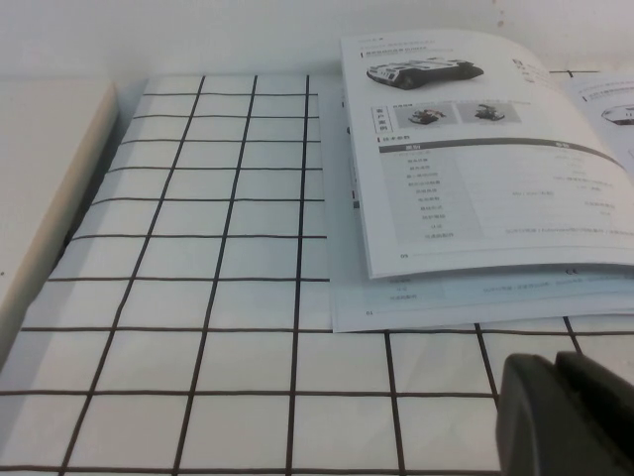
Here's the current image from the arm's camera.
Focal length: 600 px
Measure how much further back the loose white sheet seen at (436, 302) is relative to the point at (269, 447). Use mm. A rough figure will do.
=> 63
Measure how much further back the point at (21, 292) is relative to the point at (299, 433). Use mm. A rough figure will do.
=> 77
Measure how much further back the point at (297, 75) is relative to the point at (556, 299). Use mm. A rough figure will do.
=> 242
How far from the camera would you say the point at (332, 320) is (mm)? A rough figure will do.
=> 332
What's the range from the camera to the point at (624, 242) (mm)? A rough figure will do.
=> 321
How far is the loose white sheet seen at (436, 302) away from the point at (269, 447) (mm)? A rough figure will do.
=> 124
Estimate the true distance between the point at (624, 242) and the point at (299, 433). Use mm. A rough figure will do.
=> 198
